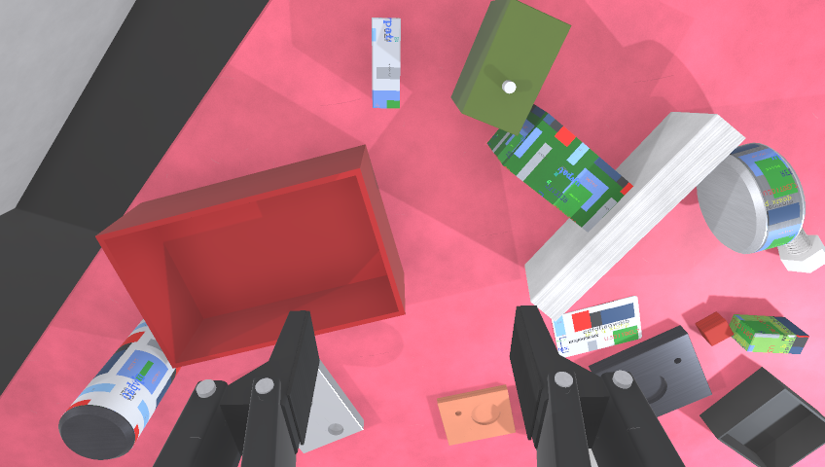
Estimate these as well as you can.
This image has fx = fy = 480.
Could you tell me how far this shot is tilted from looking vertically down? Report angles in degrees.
24 degrees

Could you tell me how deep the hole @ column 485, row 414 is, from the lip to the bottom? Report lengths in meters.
0.003 m

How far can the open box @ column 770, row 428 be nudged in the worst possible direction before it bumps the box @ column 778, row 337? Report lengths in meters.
0.042 m

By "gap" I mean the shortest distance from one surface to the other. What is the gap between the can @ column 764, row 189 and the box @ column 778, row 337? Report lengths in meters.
0.108 m

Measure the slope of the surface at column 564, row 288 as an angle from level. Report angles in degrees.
15 degrees

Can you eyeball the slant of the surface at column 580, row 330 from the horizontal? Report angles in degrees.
0 degrees

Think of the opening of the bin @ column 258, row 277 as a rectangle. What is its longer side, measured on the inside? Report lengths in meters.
0.194 m

